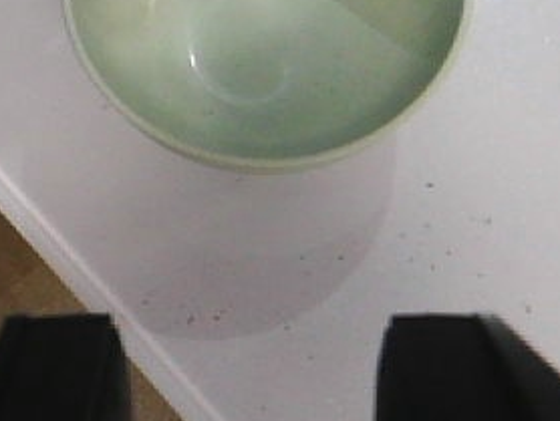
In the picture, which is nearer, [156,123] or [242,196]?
[156,123]

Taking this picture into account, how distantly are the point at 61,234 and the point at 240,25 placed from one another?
0.327 feet

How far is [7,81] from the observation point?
36.7 centimetres

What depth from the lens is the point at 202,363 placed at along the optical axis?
1.124ft

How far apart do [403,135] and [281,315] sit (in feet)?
0.265

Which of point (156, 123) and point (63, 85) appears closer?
point (156, 123)

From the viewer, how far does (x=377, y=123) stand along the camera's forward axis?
12.08 inches

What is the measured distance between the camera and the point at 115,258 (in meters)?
0.351

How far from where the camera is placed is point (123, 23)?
33.9 cm

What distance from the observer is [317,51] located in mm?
358

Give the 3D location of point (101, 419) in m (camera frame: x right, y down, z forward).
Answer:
(-0.017, 0.020, 0.096)

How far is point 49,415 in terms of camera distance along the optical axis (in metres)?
0.092

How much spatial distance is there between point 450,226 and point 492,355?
0.258 m

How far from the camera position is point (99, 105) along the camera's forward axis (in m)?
0.366

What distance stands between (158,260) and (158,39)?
0.079 meters

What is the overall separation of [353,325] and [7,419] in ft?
0.861

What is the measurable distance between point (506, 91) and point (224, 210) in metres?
0.115

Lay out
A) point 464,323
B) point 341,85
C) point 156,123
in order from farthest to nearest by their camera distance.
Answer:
point 341,85 → point 156,123 → point 464,323

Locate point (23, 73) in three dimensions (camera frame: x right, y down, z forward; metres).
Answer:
(-0.097, -0.052, 0.368)

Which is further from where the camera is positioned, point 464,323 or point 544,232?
point 544,232

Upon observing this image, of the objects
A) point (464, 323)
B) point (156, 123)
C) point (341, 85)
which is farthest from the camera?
point (341, 85)

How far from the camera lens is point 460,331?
110mm

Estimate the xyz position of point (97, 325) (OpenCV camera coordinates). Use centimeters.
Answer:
(-2.0, 1.2, 10.8)
